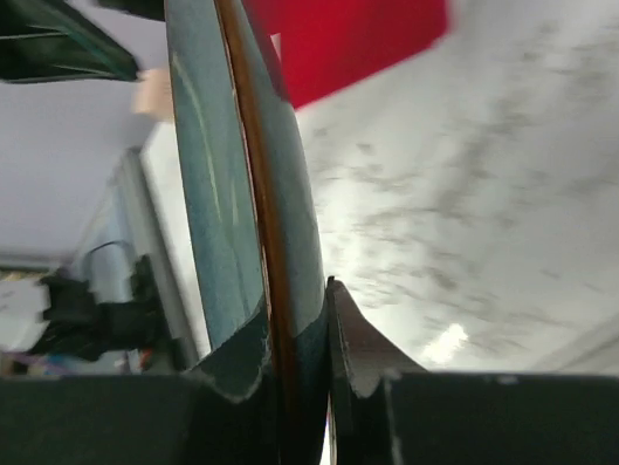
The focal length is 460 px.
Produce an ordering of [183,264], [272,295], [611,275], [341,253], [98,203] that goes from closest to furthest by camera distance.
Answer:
[272,295]
[611,275]
[341,253]
[183,264]
[98,203]

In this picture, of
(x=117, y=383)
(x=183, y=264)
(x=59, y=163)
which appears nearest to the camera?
(x=117, y=383)

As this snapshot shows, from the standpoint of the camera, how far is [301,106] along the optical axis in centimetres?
43.9

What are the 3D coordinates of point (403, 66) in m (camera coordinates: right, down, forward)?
(0.074, -0.131, 0.357)

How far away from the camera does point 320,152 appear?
16.46 inches

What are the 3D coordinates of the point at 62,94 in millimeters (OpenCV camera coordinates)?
(-355, -199, 656)

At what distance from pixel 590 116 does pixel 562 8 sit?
0.073 m

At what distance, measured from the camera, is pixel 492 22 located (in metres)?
0.305

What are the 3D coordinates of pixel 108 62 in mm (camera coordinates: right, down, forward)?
(-96, -81, 217)

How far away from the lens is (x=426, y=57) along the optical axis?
0.342 meters

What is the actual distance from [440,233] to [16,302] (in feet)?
1.427

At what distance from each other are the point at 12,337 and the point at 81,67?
37.4 centimetres

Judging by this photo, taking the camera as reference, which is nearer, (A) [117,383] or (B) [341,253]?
(A) [117,383]

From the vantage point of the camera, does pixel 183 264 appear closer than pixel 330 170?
No

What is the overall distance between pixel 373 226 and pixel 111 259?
551 mm

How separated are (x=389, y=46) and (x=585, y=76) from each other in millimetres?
159

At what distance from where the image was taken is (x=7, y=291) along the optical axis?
48.4cm

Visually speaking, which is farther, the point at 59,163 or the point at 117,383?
the point at 59,163

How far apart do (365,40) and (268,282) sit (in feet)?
1.142

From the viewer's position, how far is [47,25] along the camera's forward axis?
211 millimetres

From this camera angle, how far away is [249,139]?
9.9 cm

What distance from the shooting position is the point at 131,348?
1.903ft

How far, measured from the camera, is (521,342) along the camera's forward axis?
270mm
